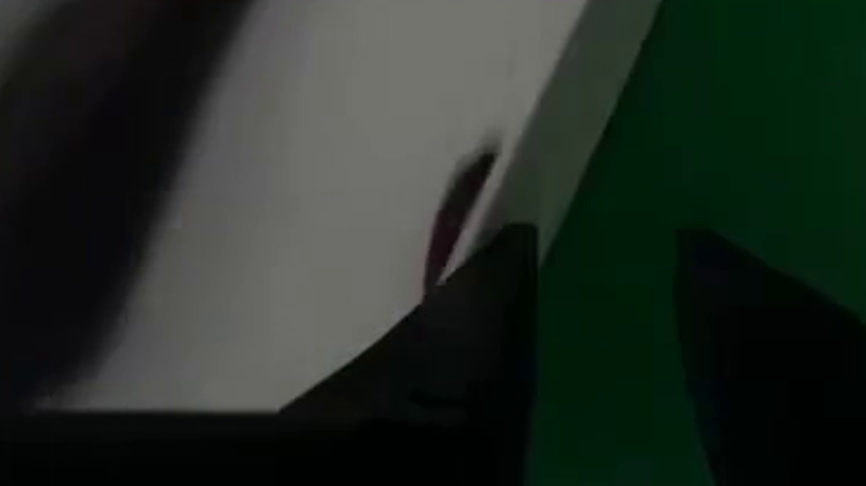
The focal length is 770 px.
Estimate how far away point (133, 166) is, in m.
0.18
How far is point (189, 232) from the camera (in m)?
0.18
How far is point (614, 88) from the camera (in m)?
0.17
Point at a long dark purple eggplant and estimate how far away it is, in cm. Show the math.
Pixel: (116, 104)
Edge pixels: (21, 46), (188, 134)
Size in the image = √((188 − 21)² + (134 − 46)²) = 189 px
Real size ≈ 4.4 cm
Distance from the camera = focal length × real size / size in the image = 770 × 4.4 / 189 = 17.9 cm
